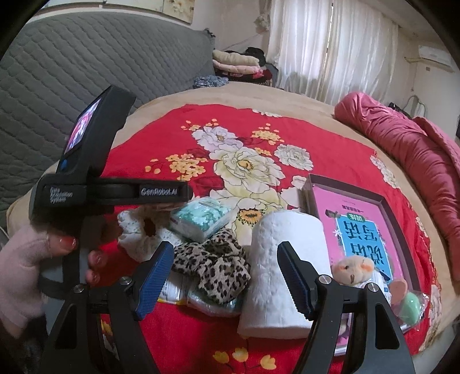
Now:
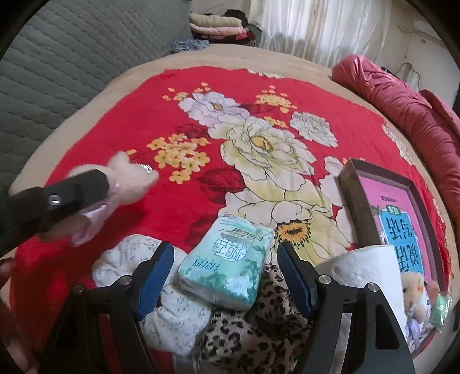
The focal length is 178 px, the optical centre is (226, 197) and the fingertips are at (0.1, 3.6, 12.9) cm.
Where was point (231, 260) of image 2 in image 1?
[199, 210]
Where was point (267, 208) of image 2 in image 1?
[235, 200]
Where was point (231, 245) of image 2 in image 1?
[202, 206]
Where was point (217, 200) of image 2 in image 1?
[204, 193]
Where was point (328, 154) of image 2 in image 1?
[298, 174]
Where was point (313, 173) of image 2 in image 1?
[278, 185]
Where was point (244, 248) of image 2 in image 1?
[208, 208]
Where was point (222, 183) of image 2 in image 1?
[210, 184]
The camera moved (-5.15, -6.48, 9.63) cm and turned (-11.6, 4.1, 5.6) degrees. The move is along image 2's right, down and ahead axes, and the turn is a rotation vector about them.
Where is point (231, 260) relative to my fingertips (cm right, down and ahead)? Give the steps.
Match in image 1: (199, 210)
Lens distortion: small
With the camera's turn undone = (199, 210) rotated by (11.6, -4.1, -5.6) degrees = (185, 177)
Shift in y = 177 - 260 = -83 px
Pixels from centre = 177 - 197 = -20 px
Depth = (focal length × move down - pixels from centre × move ahead) / shift = (178 × (-6.48) - (-20) × 9.63) / (-83) = (-1153.44 - (-192.6)) / (-83) = -960.84 / (-83) = 11.6 cm
Right of the camera ≈ 0.3 cm
Down from the camera ≈ 4.3 cm
Offset = (right, down, depth) - fingertips = (0.3, 4.3, 11.6) - (0.1, 3.6, 12.9) = (0.2, 0.7, -1.3) cm
Between the fingers? yes
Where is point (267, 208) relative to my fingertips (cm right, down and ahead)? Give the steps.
Match in image 1: (235, 200)
Lens distortion: small
With the camera's turn undone = (235, 200) rotated by (11.6, -4.1, -5.6) degrees = (221, 163)
Shift in x = 221 - 267 = -46 px
Pixels from centre = 221 - 226 = -5 px
Depth = (focal length × move right - pixels from centre × move ahead) / shift = (178 × (-5.15) - (-5) × 9.63) / (-46) = (-916.7 - (-48.15)) / (-46) = -868.55 / (-46) = 18.9 cm
Right of the camera = (x - centre x) × depth / focal length = (267 - 226) × 18.9 / 178 = 4.4 cm
Down from the camera = (y - centre y) × depth / focal length = (208 - 197) × 18.9 / 178 = 1.2 cm
Offset = (right, down, depth) - fingertips = (4.4, 1.2, 18.9) - (0.1, 3.6, 12.9) = (4.3, -2.4, 6.0) cm
Between the fingers? no
